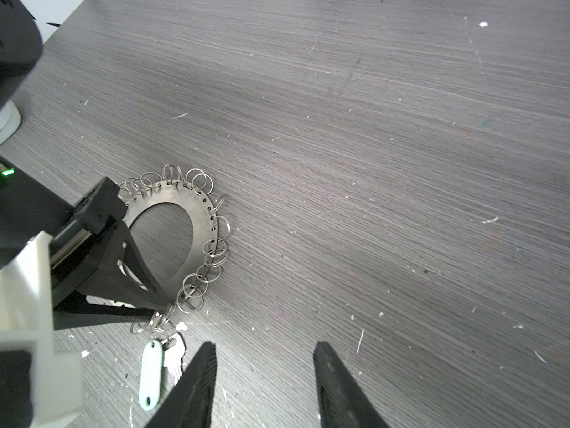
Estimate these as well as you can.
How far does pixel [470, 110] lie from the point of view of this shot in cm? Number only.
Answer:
24
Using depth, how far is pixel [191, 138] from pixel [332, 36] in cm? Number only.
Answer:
21
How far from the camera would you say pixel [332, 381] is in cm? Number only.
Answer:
7
